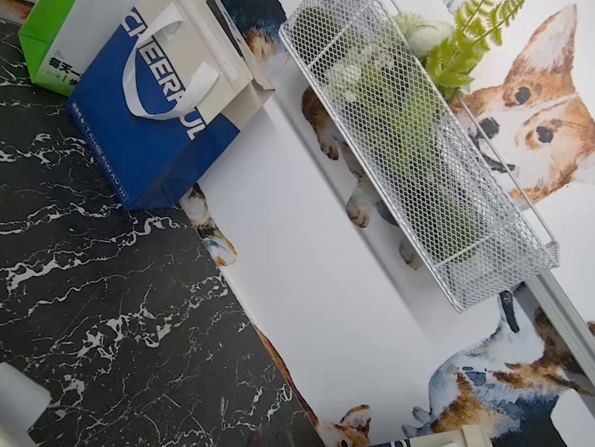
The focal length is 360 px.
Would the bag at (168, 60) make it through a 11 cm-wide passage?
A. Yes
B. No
B
